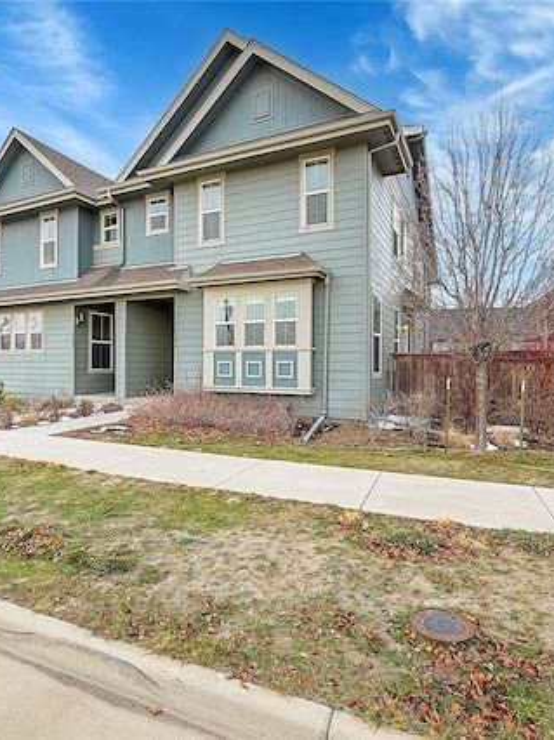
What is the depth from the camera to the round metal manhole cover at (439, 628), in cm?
281.4
